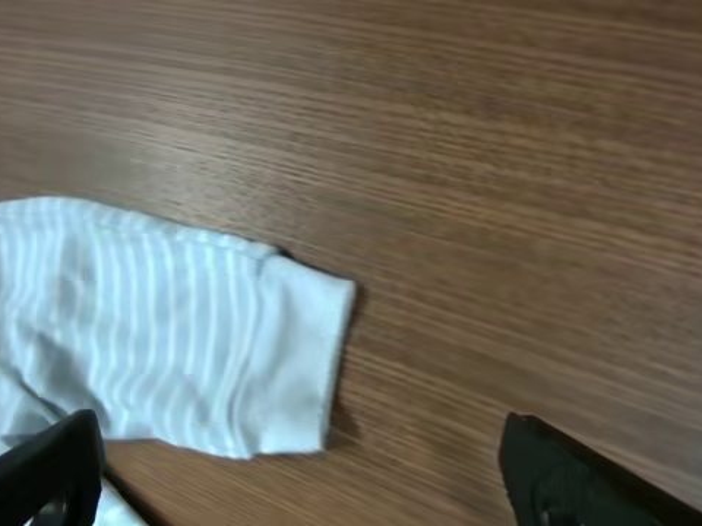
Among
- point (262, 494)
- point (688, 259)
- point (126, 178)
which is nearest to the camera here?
point (688, 259)

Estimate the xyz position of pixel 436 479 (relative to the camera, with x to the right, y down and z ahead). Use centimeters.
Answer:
(3.0, 7.6, 16.8)

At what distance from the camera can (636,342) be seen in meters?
0.156

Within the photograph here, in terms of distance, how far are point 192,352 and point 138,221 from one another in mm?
63

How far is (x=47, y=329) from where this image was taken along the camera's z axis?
0.690ft

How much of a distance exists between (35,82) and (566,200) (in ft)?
0.794

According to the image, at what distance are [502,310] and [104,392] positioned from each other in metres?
0.169

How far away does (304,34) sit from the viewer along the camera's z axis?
0.612ft

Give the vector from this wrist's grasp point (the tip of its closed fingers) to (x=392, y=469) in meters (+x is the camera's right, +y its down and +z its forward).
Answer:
(0.023, 0.040, 0.077)

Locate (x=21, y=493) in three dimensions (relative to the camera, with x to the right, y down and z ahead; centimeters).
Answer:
(-4.7, 3.3, 6.4)

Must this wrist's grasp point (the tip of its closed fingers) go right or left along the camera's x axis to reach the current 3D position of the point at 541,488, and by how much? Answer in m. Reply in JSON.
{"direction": "right", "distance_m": 0.040}

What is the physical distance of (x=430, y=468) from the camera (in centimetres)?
16.9

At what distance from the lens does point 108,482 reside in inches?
7.87

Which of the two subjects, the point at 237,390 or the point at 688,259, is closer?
the point at 688,259

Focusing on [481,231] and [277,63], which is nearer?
[481,231]

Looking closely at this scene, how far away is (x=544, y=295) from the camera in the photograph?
0.534 feet

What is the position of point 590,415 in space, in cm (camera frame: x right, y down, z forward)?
(7.6, 4.9, 15.8)

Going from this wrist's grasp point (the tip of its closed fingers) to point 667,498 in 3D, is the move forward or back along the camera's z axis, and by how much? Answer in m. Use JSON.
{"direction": "back", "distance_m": 0.029}

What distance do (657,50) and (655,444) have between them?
0.124 metres

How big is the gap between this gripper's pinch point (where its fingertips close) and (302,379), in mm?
87

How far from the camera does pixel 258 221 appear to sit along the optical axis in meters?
0.188

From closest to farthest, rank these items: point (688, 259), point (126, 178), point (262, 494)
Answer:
1. point (688, 259)
2. point (262, 494)
3. point (126, 178)

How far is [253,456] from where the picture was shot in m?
0.184

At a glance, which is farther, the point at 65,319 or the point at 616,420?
the point at 65,319

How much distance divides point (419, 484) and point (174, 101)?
181 millimetres

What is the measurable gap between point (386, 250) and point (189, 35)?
127 mm

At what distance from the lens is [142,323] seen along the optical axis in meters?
0.198
